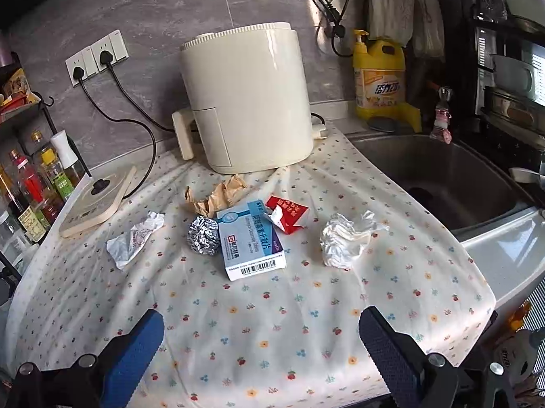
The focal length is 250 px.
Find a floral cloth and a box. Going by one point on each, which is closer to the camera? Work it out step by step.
Floral cloth: at (261, 350), depth ≈ 20.5 cm
Box: at (252, 248), depth ≈ 26.7 cm
Depths: 20.5 < 26.7
Closer to the camera: floral cloth
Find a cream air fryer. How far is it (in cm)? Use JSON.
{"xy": [243, 77], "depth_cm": 31.0}
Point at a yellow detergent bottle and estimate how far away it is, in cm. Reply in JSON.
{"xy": [380, 66], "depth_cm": 43.6}
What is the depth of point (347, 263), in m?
0.247
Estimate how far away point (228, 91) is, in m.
0.325
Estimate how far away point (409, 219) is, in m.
0.270
